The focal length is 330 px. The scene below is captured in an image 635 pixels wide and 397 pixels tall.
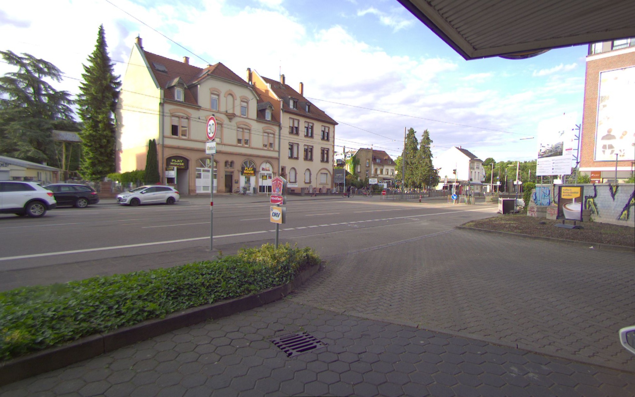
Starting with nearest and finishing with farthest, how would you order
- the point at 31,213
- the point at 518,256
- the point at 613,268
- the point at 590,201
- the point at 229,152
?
the point at 613,268 < the point at 518,256 < the point at 31,213 < the point at 590,201 < the point at 229,152

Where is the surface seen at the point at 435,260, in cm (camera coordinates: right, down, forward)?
(265, 131, 748)

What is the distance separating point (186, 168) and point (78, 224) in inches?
957

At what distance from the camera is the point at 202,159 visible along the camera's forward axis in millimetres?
36649

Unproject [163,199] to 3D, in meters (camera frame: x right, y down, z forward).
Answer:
(-12.28, -0.12, 25.49)

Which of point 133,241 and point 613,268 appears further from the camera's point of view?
point 133,241

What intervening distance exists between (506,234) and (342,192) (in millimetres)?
40201

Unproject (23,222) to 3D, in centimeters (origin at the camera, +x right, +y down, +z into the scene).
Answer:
(-1098, 75, 1206)

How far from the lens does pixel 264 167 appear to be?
43.3 m

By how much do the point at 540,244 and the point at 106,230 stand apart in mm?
13362

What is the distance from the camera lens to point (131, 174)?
33178 mm

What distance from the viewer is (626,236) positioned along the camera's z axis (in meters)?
9.34

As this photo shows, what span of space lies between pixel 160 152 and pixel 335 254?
30.1m

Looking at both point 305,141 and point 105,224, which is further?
point 305,141

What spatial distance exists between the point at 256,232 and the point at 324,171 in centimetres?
4172

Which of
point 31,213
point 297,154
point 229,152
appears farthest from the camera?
point 297,154

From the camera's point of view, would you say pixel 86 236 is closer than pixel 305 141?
Yes

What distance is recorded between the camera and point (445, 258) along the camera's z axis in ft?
25.3

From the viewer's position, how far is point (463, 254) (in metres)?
8.07

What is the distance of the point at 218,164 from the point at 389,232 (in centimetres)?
2964

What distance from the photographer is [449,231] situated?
12.7 meters

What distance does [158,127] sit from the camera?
3242 cm

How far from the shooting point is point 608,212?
49.8 feet
